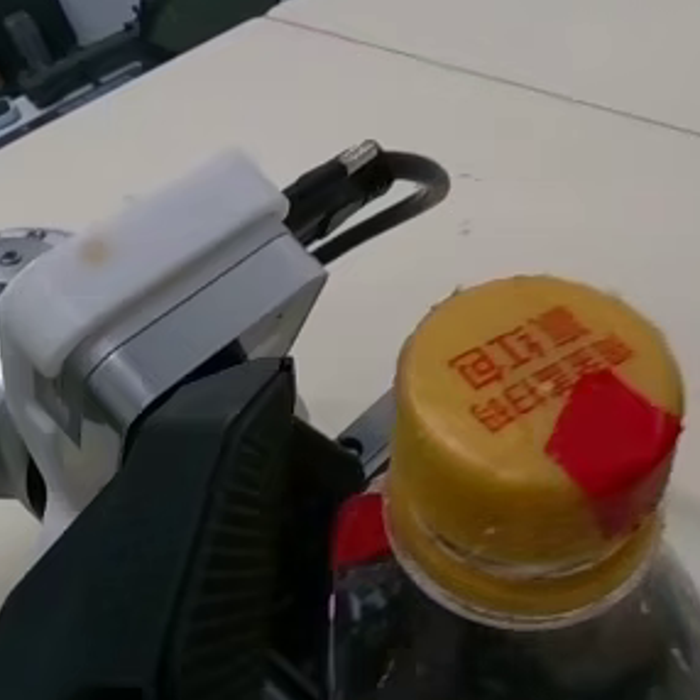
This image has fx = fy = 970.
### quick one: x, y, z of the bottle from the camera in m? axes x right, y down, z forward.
(0.014, 0.043, 0.103)

